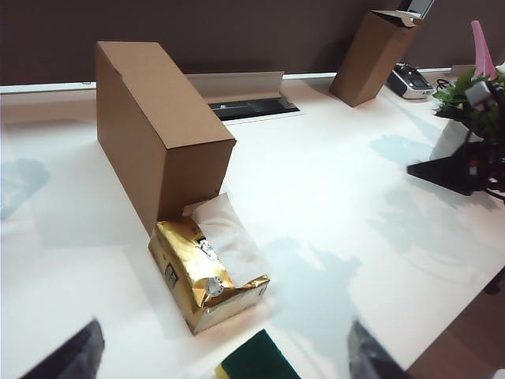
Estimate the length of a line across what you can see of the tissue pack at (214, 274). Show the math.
Physical span ≈ 13.9 cm
Opposite edges: (185, 217), (234, 314)
Span in pixels = sqrt((234 - 185)^2 + (314 - 217)^2) = 109 px
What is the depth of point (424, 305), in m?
0.584
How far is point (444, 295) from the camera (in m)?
0.615
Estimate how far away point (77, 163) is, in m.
0.563
